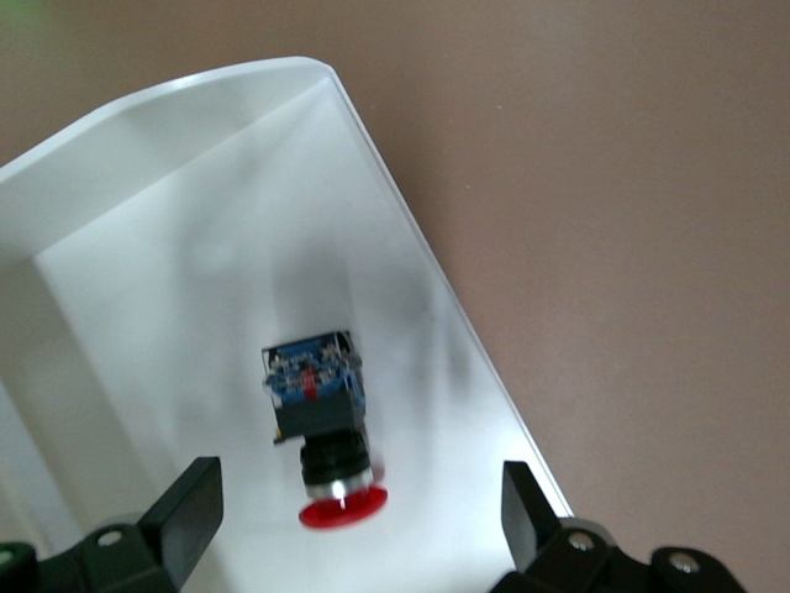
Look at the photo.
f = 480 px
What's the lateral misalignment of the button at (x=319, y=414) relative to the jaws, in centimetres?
Left: 2.1 cm.
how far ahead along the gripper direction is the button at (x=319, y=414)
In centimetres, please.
3.1 cm.
